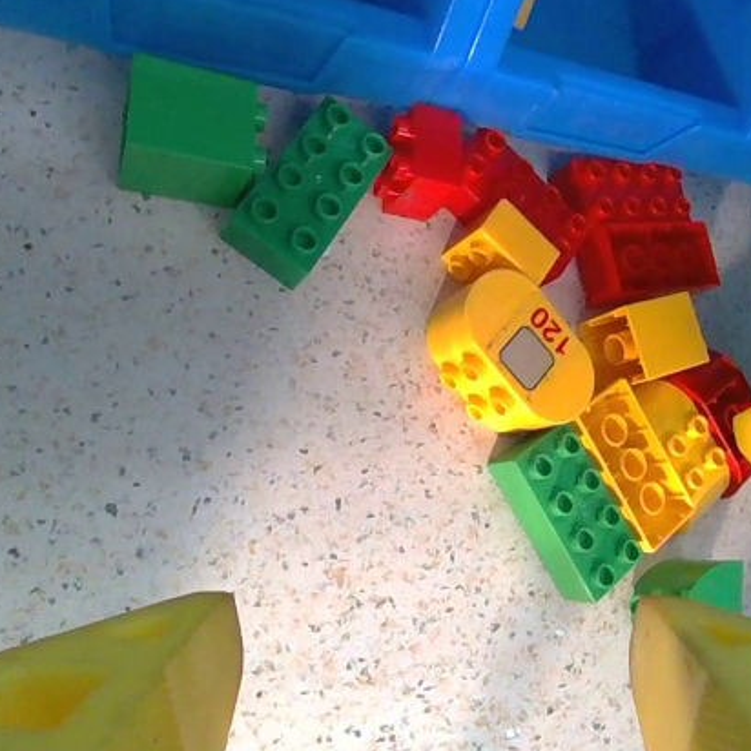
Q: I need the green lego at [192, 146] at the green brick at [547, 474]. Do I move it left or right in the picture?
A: Right.
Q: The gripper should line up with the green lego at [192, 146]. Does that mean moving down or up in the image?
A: Up.
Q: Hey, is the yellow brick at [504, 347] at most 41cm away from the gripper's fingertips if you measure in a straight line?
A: Yes.
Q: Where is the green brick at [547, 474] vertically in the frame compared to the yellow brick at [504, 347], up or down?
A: Down.
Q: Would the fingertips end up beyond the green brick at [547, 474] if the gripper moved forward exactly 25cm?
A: Yes.
